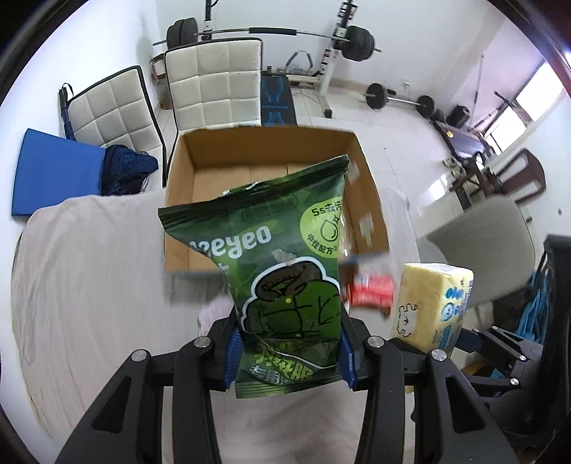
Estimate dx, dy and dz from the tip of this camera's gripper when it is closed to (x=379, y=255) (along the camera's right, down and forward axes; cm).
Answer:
(15.3, -1.1, 21.5)

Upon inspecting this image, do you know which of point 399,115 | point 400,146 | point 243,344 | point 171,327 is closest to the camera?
point 243,344

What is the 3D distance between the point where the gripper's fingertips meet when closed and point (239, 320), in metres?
0.05

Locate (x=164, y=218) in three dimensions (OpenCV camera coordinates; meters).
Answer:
(-0.053, -0.010, 0.082)

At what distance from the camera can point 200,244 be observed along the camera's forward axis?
0.270 ft

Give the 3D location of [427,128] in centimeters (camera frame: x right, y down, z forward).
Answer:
(153.6, -125.1, 182.4)

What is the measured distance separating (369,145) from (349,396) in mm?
1652

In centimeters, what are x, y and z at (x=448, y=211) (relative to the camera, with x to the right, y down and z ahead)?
(130.1, -24.2, 141.5)

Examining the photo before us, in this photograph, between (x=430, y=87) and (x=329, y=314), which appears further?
(x=430, y=87)

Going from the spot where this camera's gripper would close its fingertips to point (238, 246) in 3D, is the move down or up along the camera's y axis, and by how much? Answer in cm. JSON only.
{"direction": "up", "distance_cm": 3.3}

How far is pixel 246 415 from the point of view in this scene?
252mm

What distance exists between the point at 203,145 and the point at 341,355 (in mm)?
369

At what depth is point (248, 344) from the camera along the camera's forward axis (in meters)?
0.09

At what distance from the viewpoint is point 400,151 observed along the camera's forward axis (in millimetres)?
1543

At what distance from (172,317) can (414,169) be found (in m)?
1.84

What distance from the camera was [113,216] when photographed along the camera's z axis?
12.83 inches

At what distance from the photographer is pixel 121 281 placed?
292 mm

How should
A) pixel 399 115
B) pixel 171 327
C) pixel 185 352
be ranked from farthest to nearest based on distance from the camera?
pixel 399 115, pixel 171 327, pixel 185 352

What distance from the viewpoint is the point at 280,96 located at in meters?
1.29

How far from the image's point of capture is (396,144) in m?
1.57

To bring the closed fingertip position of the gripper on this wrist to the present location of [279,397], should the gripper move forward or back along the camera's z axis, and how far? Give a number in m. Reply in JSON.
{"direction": "forward", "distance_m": 0.142}

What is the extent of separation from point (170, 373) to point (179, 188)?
0.984 feet

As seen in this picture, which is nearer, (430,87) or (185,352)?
(185,352)

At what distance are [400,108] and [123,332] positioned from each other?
8.965 feet

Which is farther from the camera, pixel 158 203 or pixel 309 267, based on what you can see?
pixel 158 203

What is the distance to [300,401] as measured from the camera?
27.3 centimetres

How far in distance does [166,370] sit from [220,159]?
38.0 centimetres
